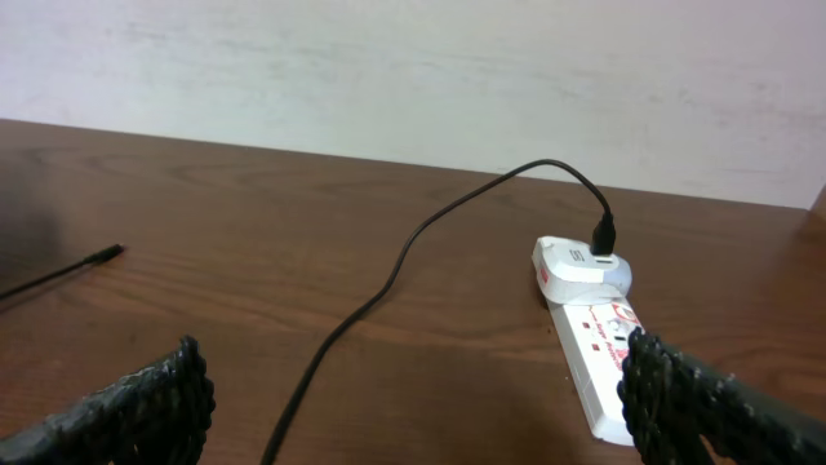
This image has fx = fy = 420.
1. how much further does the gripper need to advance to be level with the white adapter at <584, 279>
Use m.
The remaining forward travel before the fingers are even with the white adapter at <584, 279> is 0.207 meters.
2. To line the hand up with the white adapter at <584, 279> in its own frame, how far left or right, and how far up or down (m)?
The alignment correction needed for the white adapter at <584, 279> in the tool frame is 0.134 meters right and 0.097 meters down.
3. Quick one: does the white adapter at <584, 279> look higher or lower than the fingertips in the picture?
The white adapter at <584, 279> is higher in the picture.
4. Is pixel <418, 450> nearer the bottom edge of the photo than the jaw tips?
Yes.
